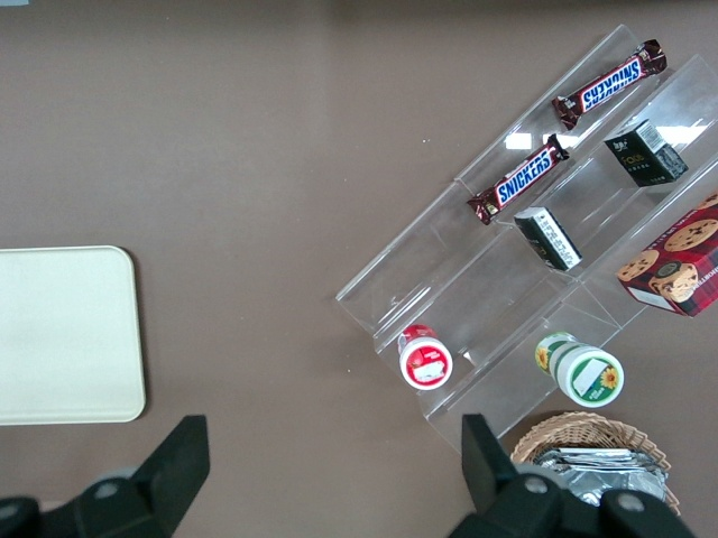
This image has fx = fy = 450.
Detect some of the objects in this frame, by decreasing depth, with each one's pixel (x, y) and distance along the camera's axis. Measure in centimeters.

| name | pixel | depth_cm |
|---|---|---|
| wicker basket | [568, 429] | 62.5 |
| clear acrylic tray | [484, 291] | 61.6 |
| chocolate bar | [487, 204] | 53.0 |
| small black box | [544, 233] | 45.4 |
| white jar red lid | [425, 363] | 42.6 |
| white jar green label | [595, 379] | 37.8 |

